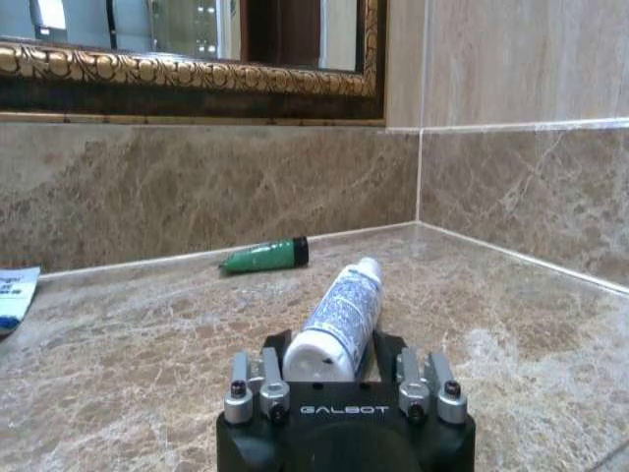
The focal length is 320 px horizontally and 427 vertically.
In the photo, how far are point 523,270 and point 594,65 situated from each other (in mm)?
175

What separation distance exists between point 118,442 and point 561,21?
0.498 metres

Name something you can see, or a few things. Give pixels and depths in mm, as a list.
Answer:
- green tube (263, 258): 361 mm

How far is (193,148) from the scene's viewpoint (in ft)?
1.308

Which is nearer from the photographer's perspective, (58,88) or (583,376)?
(583,376)

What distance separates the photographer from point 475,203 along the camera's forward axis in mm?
457

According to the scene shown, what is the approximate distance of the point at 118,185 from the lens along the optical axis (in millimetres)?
368

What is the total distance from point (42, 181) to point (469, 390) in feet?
1.392

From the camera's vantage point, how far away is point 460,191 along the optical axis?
1.578ft

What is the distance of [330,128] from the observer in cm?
47.2

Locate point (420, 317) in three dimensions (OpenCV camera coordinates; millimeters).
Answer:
(88, 49, 274)

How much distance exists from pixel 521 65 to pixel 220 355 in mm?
433

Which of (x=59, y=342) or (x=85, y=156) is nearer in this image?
(x=59, y=342)

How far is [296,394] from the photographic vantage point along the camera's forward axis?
135mm

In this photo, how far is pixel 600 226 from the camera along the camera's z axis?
0.325 meters

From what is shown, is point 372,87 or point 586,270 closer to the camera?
point 586,270

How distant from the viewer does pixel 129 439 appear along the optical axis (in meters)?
0.161

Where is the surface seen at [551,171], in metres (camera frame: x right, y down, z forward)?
(0.268, -0.060, 0.363)
